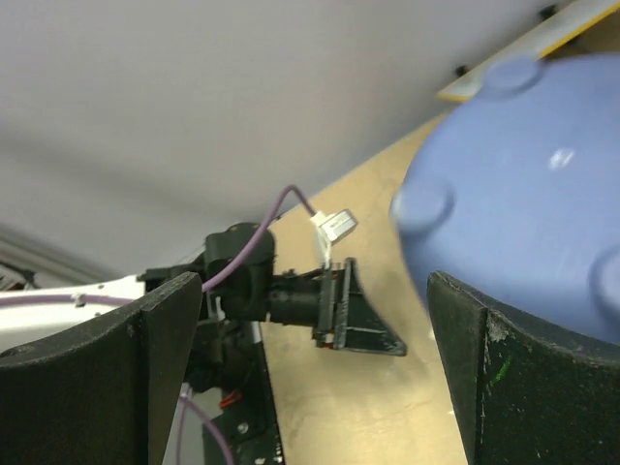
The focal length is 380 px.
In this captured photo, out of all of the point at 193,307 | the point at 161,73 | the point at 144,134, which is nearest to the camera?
the point at 193,307

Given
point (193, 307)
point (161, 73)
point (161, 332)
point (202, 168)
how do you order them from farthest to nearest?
point (202, 168) → point (161, 73) → point (193, 307) → point (161, 332)

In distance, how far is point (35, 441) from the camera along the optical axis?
65mm

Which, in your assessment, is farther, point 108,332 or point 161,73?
point 161,73

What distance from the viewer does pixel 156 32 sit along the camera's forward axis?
1.593ft

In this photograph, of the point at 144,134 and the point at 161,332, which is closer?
the point at 161,332

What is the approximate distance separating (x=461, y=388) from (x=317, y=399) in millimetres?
436

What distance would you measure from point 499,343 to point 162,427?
0.318ft

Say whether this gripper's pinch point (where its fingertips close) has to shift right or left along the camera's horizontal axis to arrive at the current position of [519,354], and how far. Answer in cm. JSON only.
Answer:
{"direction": "right", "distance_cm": 4.5}

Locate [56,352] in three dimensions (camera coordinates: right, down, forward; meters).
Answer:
(-0.050, 0.022, 0.072)

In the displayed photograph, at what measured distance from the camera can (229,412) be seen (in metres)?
0.57

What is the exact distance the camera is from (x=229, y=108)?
587 mm

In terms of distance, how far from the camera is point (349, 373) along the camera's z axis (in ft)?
1.66

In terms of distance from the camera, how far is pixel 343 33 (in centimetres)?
54.4

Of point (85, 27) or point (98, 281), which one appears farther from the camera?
point (98, 281)

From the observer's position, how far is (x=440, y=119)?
25.03 inches

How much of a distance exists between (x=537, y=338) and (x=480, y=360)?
25mm

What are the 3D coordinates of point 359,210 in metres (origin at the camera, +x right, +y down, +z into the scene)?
(0.071, -0.044, 0.626)

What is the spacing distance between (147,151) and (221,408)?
16.46 inches

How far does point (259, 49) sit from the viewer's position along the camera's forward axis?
20.96 inches

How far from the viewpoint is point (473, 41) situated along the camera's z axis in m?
0.60

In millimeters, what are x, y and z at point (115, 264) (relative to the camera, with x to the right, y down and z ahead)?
(-412, 56, 775)

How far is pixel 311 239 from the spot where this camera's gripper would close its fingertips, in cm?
50.2

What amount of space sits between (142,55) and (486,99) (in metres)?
0.45

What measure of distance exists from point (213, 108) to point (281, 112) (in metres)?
0.11

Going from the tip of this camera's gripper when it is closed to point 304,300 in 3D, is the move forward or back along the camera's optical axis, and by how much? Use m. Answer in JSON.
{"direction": "forward", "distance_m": 0.268}

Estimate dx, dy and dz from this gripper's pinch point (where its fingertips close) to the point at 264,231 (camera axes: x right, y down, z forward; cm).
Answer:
(-5.1, -2.3, 23.7)
